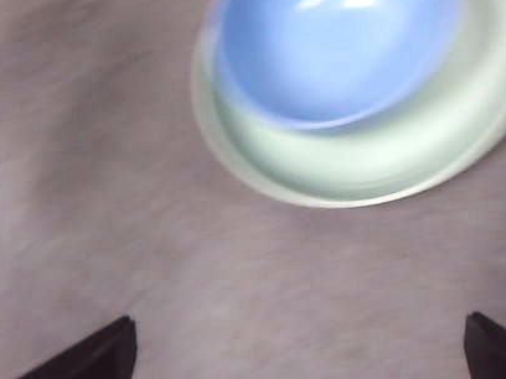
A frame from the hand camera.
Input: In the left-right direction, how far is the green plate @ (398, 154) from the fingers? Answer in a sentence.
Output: The sideways correction needed to align the end effector with the green plate @ (398, 154) is 59 mm right.
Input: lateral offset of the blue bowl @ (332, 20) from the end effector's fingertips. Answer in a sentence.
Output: Relative to the jaws, the side-to-side position of the blue bowl @ (332, 20) is 22 mm right.
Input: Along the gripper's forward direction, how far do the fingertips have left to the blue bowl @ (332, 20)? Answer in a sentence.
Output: Projected onto the approach axis, the distance from the fingertips to the blue bowl @ (332, 20) comes to 289 mm.
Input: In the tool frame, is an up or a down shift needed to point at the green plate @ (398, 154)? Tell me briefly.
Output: The gripper should go down.
